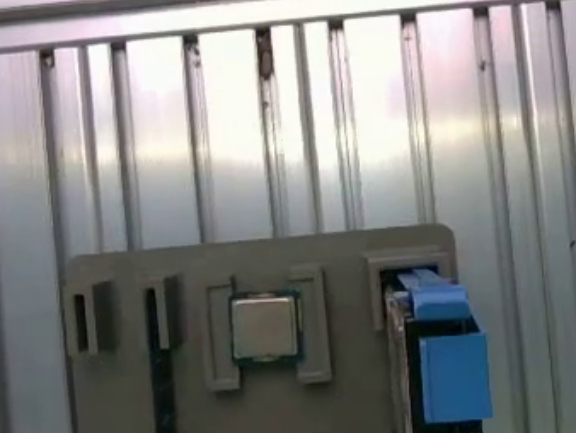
1. Would the CPU chip seen at column 266, row 328 lead if the CPU chip seen at column 266, row 328 and the disk got reeled in toward the camera together?
[a] no
[b] yes
[a]
2. In Hebrew reading order, which of the CPU chip seen at column 266, row 328 or the disk would be read last?
[a] the disk
[b] the CPU chip
[b]
3. If a sensor reports each object's distance from the lens in meters, which reading would be higher, the disk or the CPU chip seen at column 266, row 328?
[a] the disk
[b] the CPU chip
[b]
4. Would denying that the disk is to the left of the CPU chip seen at column 266, row 328 be a mistake?
[a] no
[b] yes
[a]
5. If the image were rotated by two quarter turns, would the grey holder seen at column 123, row 406 sit on the right or left?
[a] left
[b] right
[b]
